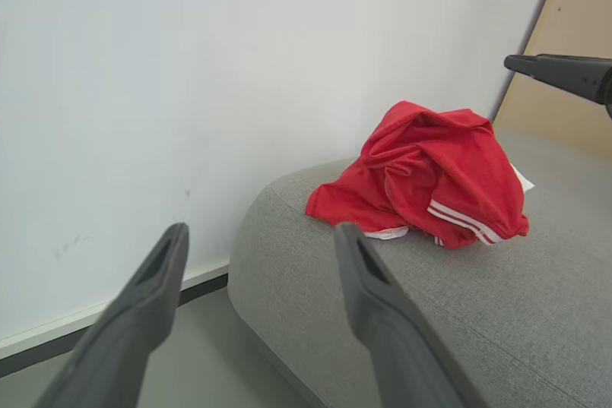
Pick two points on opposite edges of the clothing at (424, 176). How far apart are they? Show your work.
Real size ≈ 12.8 cm
Opposite edges: (415, 227), (436, 113)
Apparent size = √((436 − 415)² + (227 − 113)²) = 116 px
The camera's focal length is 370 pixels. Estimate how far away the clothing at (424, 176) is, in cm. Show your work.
Distance = focal length × real size ÷ apparent size = 370 × 12.8 ÷ 116 = 40.8 cm
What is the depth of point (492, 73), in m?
1.21
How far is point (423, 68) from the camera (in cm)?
91.4
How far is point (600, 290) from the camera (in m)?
0.41
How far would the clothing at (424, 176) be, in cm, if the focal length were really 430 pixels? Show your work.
Distance = focal length × real size ÷ apparent size = 430 × 12.8 ÷ 116 = 47.4 cm
